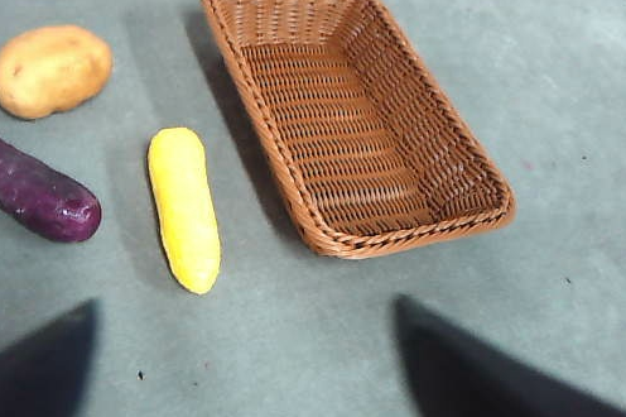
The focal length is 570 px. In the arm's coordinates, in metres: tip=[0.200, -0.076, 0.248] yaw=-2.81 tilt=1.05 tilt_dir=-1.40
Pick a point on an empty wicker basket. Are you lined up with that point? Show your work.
Empty wicker basket: pixel (472, 176)
Where the gripper would land if it went straight down: below the image
Error right in the image ≈ 0.245 m
Error up in the image ≈ 0.248 m
Image right, in the arm's axes = (cos(yaw), sin(yaw)) = (cos(-2.81), sin(-2.81)) = (-0.946, -0.326)
Image up, in the arm's axes = (-sin(yaw), cos(yaw)) = (0.326, -0.946)
Move = error right × image right + error up × image up = 0.245 × (-0.946, -0.326) + 0.248 × (0.326, -0.946) = (-0.151, -0.314) m
New position = tip + move = (0.200, -0.076) + (-0.151, -0.314) = (0.049, -0.390) m
Distance to move = √((-0.151)² + (-0.314)²) = 0.348 m
Lined up (within 0.02 m)? 0.348 ≥ 0.02, so no
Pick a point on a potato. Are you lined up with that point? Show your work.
Potato: pixel (51, 68)
Where the gripper would land if it went straight down: below the image
Error right in the image ≈ -0.097 m
Error up in the image ≈ 0.271 m
Image right, in the arm's axes = (cos(yaw), sin(yaw)) = (cos(-2.81), sin(-2.81)) = (-0.946, -0.326)
Image up, in the arm's axes = (-sin(yaw), cos(yaw)) = (0.326, -0.946)
Move = error right × image right + error up × image up = -0.097 × (-0.946, -0.326) + 0.271 × (0.326, -0.946) = (0.180, -0.225) m
New position = tip + move = (0.200, -0.076) + (0.180, -0.225) = (0.380, -0.301) m
Distance to move = √(0.180² + (-0.225)²) = 0.288 m
Lined up (within 0.02 m)? 0.288 ≥ 0.02, so no
